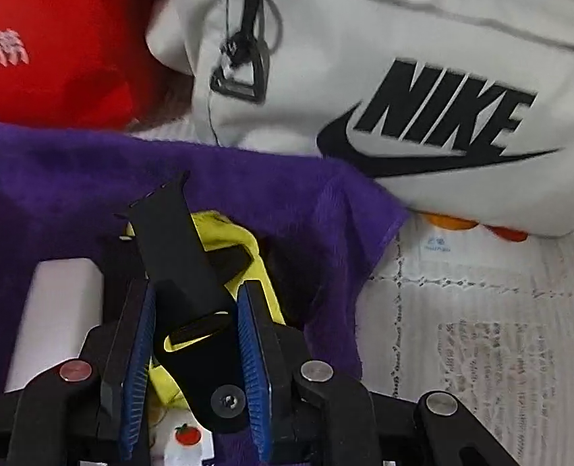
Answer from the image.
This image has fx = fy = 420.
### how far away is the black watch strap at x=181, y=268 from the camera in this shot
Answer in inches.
5.1 in

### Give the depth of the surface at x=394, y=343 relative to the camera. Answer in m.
0.211 m

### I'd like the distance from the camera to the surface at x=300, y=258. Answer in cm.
20.6 cm

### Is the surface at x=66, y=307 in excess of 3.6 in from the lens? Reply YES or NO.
YES

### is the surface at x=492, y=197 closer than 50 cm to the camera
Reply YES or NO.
YES

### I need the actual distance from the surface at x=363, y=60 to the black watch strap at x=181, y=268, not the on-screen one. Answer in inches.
5.1 in

